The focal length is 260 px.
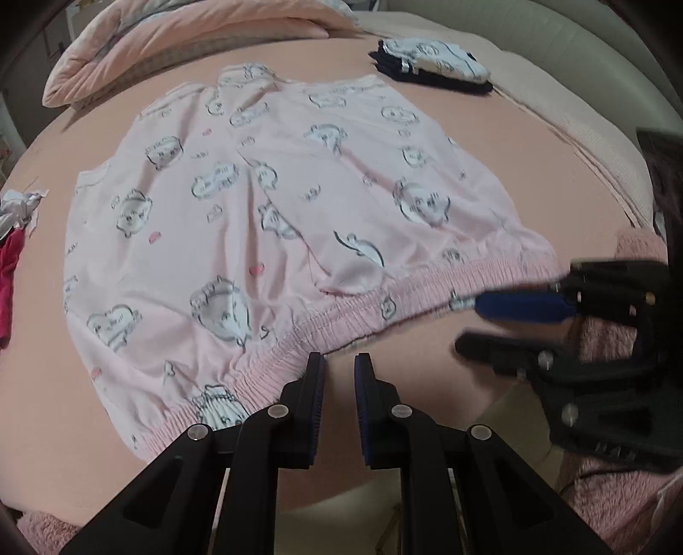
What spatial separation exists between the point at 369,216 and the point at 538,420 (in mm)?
166

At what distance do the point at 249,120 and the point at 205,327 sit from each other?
0.180m

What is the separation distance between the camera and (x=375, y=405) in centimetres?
7.9

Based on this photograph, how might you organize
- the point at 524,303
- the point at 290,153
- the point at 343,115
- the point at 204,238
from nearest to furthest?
the point at 524,303, the point at 204,238, the point at 290,153, the point at 343,115

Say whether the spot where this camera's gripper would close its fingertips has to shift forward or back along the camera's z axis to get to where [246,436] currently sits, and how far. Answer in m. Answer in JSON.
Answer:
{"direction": "back", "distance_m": 0.069}

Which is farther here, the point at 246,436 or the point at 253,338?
the point at 253,338

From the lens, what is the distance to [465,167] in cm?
19.0

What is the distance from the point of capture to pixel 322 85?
10.31 inches

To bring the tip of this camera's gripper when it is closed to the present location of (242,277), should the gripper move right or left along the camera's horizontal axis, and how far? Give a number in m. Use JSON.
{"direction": "left", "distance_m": 0.050}

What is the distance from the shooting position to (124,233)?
137 millimetres

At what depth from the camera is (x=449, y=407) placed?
113 mm

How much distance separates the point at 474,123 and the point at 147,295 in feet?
1.228

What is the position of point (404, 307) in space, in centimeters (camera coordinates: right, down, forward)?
(3.3, 1.1, 13.2)

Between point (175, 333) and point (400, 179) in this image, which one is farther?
point (400, 179)

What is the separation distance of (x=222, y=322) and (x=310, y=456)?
8.5cm

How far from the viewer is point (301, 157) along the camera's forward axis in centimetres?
17.0

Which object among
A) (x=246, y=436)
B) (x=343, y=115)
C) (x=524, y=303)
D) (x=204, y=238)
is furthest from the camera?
(x=343, y=115)

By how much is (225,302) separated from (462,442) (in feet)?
0.397

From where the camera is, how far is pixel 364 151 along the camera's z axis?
7.06 inches

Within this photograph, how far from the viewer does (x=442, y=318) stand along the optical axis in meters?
0.134

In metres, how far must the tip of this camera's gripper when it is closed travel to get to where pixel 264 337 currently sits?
0.039

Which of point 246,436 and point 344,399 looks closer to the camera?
point 246,436

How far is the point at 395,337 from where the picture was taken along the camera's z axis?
0.421 feet

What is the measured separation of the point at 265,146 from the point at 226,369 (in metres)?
0.159

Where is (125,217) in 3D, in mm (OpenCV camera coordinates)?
(-158, -51, 140)

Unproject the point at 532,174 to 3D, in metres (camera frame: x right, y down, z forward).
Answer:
(0.216, -0.125, 0.216)

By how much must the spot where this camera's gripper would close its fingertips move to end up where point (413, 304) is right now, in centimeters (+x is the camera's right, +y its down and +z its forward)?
(3.9, -2.5, 0.2)
